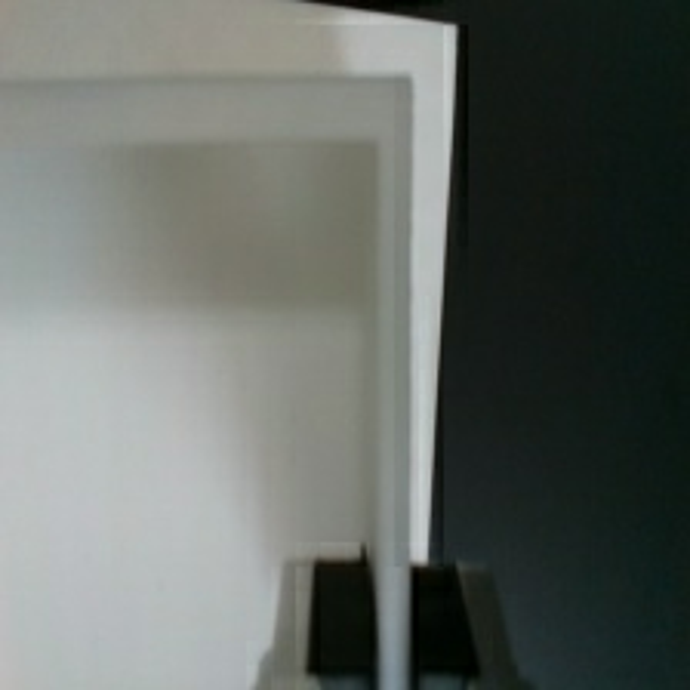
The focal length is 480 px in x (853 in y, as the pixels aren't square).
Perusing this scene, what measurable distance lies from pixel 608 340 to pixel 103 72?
0.582 ft

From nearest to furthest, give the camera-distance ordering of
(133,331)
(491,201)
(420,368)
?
(133,331), (420,368), (491,201)

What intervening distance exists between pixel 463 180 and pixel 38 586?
15.1 centimetres

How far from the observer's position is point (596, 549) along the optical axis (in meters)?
0.189

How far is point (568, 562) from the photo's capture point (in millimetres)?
189

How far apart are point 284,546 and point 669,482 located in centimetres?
15.0

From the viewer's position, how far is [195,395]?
0.132 metres

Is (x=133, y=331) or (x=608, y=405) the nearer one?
(x=133, y=331)

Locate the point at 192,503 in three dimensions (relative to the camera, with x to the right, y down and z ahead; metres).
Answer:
(-0.044, 0.026, 0.136)

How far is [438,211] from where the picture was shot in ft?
0.482

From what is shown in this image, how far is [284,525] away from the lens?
0.451ft

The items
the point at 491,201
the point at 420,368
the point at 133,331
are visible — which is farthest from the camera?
the point at 491,201

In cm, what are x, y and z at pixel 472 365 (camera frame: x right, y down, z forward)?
(4.6, 0.5, 18.0)

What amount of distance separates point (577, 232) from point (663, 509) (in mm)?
72

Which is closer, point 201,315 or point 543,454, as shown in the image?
point 201,315

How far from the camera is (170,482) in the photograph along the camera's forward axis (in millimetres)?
135

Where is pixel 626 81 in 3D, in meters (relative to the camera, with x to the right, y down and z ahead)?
(0.098, -0.051, 0.172)

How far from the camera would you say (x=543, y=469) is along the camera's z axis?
18.5 centimetres

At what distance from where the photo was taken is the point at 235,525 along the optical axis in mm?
137

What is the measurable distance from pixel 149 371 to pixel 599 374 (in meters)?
0.156

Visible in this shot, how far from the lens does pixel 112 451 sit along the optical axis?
5.25 inches

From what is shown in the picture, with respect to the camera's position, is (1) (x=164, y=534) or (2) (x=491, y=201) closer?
(1) (x=164, y=534)
